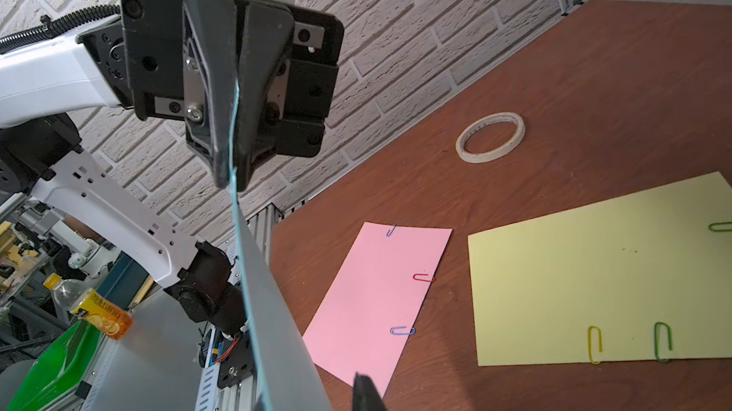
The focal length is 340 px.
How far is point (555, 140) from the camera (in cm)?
41.4
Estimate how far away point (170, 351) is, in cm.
65.4
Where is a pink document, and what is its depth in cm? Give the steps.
Location: (375, 295)
Edge pixels: (338, 377), (402, 227)
Apparent span = √((402 - 338)² + (377 - 227)²) = 163 px
True span ≈ 20.4 cm
Depth = focal length × true span / apparent span = 340 × 20.4 / 163 = 42.6 cm
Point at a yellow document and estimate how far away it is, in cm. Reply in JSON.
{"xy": [621, 264], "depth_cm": 28.5}
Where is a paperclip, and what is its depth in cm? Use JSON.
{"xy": [591, 328], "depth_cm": 26.8}
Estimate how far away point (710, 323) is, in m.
0.230
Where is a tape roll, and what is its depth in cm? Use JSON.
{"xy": [474, 158], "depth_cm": 47.4}
